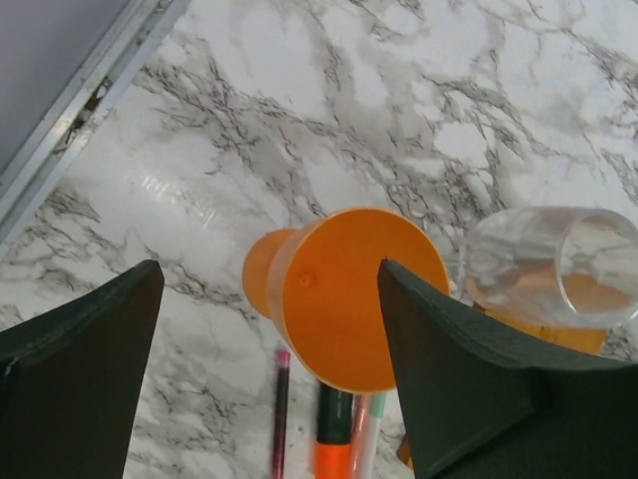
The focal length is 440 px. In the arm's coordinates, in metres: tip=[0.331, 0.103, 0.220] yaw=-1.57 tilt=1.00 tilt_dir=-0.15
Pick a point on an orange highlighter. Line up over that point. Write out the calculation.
Orange highlighter: pixel (335, 402)
Spot straight below the gripper: (221, 265)
Error right in the image ≈ 0.089 m
Error up in the image ≈ -0.109 m
Image right, in the arm's axes = (cos(yaw), sin(yaw)) = (cos(-1.57), sin(-1.57)) = (0.001, -1.000)
Image up, in the arm's axes = (-sin(yaw), cos(yaw)) = (1.000, 0.001)
Move = error right × image right + error up × image up = 0.089 × (0.001, -1.000) + (-0.109) × (1.000, 0.001) = (-0.109, -0.089) m
Target = tip + move = (0.331, 0.103) + (-0.109, -0.089) = (0.222, 0.014) m
Length of the move = √((-0.109)² + (-0.089)²) = 0.141 m
Already lined up (within 0.02 m)? 0.141 ≥ 0.02, so no
